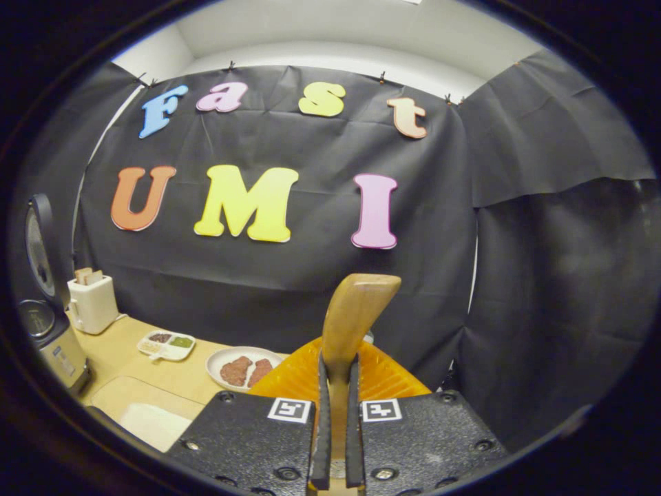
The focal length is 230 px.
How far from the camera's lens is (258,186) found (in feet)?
2.38

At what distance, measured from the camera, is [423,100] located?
0.81 meters

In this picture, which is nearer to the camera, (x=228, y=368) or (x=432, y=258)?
(x=228, y=368)

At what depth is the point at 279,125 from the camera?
724 mm

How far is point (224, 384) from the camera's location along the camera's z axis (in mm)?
333

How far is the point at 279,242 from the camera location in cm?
72.7

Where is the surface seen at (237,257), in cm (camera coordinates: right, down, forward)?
(-31.3, 3.7, 69.7)

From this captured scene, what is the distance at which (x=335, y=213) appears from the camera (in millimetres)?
750

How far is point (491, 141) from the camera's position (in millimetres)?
632

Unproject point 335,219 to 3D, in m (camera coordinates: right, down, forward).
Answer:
(0.017, -0.110, 0.748)

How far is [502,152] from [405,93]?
59.3 cm

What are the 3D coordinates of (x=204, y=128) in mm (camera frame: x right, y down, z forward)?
(-511, -551, 663)

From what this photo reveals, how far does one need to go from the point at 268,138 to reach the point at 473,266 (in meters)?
0.99

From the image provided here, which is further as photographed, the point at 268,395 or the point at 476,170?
the point at 476,170

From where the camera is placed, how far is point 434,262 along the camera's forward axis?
77.4 centimetres

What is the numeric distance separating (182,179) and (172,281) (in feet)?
1.39

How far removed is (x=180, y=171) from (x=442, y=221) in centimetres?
103.9

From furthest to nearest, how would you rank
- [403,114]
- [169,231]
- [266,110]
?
[403,114] → [266,110] → [169,231]

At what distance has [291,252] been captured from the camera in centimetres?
72.7

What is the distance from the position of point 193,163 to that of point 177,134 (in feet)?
0.69

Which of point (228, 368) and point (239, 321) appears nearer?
point (228, 368)

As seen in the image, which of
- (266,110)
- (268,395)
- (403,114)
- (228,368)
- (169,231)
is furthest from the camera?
(403,114)

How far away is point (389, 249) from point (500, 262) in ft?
1.45
